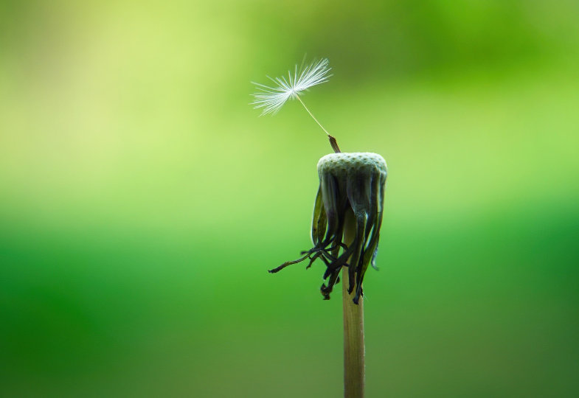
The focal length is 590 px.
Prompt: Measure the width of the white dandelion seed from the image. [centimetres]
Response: 1.3 cm

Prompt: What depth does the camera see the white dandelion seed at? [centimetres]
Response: 8.7 cm

